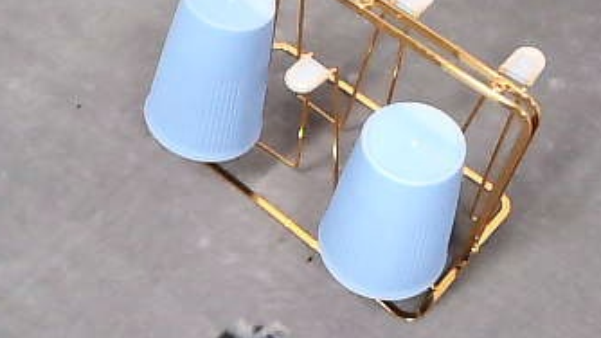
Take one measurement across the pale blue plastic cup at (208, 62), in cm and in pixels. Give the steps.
True span ≈ 6.6 cm
Opposite edges: (165, 48), (267, 82)
Span in the image = √((267 - 165)² + (82 - 48)²) = 108 px
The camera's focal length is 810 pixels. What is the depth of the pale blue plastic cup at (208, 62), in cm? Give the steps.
Distance from the camera = focal length · true span / span in the image = 810 · 6.6 / 108 = 49.5 cm
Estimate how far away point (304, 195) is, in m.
0.58
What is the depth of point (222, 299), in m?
0.54
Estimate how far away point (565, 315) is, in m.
0.54
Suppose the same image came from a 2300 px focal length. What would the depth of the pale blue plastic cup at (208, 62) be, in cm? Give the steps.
Distance from the camera = focal length · true span / span in the image = 2300 · 6.6 / 108 = 140.6 cm
